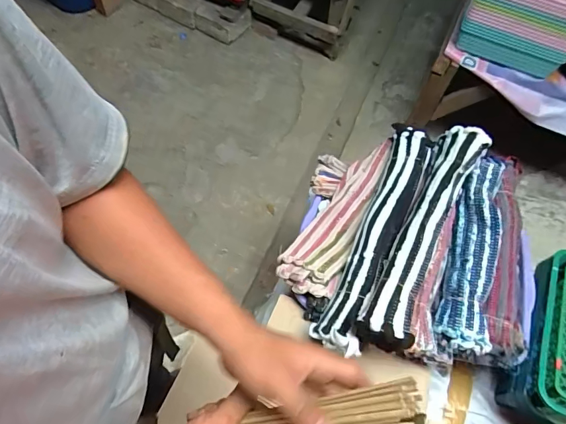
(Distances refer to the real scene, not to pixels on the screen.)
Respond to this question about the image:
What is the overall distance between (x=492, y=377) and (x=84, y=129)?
2.870 feet

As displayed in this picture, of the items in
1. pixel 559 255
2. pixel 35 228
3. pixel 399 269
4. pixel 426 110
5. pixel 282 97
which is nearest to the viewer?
pixel 35 228

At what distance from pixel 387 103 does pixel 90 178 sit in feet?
5.382

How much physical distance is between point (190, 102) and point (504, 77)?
1151 mm

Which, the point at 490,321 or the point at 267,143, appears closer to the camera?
the point at 490,321

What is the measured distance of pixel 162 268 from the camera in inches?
13.40

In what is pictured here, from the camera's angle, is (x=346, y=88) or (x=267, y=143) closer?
(x=267, y=143)

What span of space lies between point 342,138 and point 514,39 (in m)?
0.669

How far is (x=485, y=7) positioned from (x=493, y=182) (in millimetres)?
762

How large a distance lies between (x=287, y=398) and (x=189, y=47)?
1.664 metres

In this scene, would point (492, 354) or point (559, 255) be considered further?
point (559, 255)

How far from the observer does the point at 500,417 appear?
0.778 m

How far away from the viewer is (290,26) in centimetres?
175.6

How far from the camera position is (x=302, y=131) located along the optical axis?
1638 millimetres

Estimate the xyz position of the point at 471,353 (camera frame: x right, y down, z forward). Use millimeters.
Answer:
(300, 226, 629)

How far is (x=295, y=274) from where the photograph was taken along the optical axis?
696 millimetres

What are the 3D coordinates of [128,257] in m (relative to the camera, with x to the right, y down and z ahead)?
(-0.133, 0.039, 0.340)

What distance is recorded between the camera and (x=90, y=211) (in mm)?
330

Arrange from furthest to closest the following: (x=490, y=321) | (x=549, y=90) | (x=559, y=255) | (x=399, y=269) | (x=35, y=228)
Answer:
(x=549, y=90) → (x=559, y=255) → (x=490, y=321) → (x=399, y=269) → (x=35, y=228)

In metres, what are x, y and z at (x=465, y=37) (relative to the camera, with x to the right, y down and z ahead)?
(0.595, -0.567, 1.286)

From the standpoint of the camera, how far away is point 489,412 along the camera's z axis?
780 millimetres

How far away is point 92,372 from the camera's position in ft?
0.984

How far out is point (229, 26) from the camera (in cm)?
169.3
